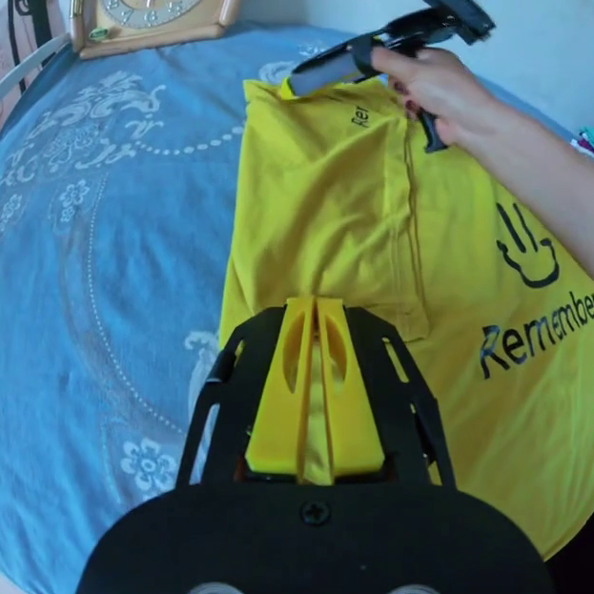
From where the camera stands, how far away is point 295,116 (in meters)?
0.295

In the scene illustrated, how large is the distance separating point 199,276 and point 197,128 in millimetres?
222

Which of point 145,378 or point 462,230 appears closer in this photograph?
point 145,378

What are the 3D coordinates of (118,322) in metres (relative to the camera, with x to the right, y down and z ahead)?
(-0.156, 0.021, 0.205)

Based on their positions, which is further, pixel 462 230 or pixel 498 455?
pixel 462 230

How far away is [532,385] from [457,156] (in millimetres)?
343

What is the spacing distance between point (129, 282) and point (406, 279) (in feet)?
0.843

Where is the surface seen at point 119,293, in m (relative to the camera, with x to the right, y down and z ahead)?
(-0.162, -0.005, 0.215)

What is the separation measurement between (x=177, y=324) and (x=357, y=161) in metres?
0.252

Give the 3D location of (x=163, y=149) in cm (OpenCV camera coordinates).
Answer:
(-16.9, -18.5, 28.5)

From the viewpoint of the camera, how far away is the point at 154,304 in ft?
0.705

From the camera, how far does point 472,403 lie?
0.204m

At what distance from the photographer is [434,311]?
0.236m

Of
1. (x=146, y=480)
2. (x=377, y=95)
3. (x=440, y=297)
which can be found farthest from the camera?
(x=377, y=95)

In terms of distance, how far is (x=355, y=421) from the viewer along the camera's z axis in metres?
0.068

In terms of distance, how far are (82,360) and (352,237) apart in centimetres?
27.0

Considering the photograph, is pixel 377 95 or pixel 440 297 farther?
pixel 377 95

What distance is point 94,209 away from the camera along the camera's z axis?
24.6 centimetres

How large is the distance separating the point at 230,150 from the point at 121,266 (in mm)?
182

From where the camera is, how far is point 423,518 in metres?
0.040

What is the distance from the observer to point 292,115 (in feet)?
0.960

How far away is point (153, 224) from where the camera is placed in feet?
0.802

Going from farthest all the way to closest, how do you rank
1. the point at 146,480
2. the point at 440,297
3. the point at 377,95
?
the point at 377,95, the point at 440,297, the point at 146,480
